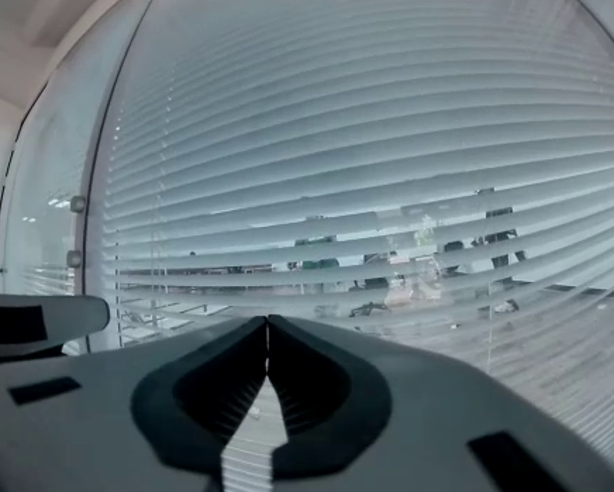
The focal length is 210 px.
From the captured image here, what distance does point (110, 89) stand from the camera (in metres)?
0.262

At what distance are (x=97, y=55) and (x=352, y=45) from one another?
2.844 ft

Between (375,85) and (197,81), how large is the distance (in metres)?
0.258

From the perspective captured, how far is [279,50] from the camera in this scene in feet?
0.709

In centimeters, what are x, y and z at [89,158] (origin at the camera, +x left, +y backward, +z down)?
(40.3, -24.8, -15.4)

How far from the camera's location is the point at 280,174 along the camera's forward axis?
0.213 metres

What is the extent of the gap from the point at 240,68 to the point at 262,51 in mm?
41

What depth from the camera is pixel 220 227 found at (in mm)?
224

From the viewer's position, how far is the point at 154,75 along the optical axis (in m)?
0.257

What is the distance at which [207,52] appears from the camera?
0.778 ft

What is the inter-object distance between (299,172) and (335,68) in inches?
5.56

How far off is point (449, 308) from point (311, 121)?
23.0 centimetres

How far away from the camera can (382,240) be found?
19.7cm

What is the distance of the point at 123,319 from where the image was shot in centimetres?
24.5

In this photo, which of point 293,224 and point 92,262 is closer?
point 293,224

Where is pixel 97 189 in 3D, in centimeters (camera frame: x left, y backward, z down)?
(36.6, -25.6, -9.0)

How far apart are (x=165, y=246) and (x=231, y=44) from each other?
0.327m

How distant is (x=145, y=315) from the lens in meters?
0.241

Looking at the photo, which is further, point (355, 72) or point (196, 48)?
point (196, 48)

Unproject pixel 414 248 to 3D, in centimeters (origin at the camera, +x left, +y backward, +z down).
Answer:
(-9.9, -19.2, 0.4)

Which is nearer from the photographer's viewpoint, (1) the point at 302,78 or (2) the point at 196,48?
(1) the point at 302,78
